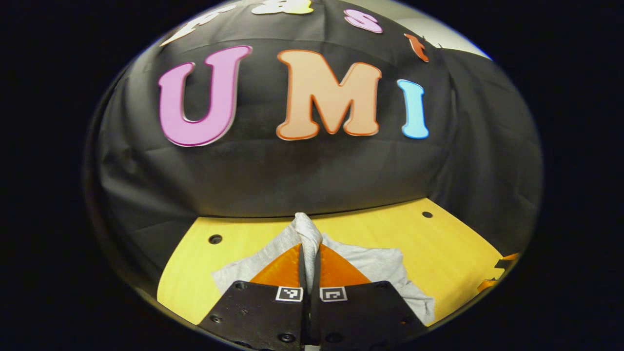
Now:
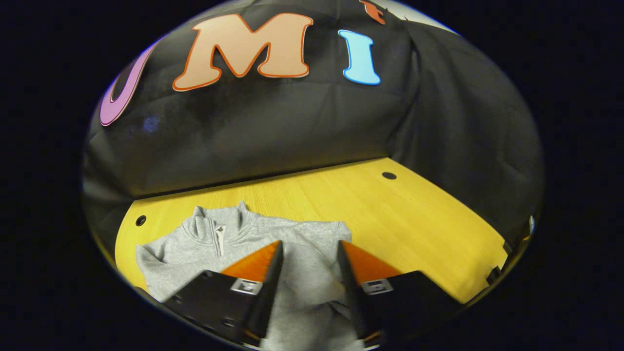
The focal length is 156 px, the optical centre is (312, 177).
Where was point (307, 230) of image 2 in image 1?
[375, 253]
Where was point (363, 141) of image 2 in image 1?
[411, 186]
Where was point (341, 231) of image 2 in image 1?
[397, 254]
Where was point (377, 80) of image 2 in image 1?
[426, 133]
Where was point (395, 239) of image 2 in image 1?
[428, 261]
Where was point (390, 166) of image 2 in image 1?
[428, 206]
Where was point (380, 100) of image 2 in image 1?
[427, 152]
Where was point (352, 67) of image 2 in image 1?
[408, 122]
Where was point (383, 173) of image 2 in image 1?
[423, 212]
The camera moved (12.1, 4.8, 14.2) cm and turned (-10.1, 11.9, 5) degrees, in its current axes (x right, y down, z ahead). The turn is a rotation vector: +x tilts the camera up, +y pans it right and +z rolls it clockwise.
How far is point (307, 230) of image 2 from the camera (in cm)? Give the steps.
In image 1: (375, 253)
Lens distortion: too large to triangulate
Depth ~ 29.6 cm
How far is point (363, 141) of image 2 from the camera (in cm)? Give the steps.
In image 1: (411, 186)
Lens distortion: too large to triangulate
Depth ~ 54.8 cm
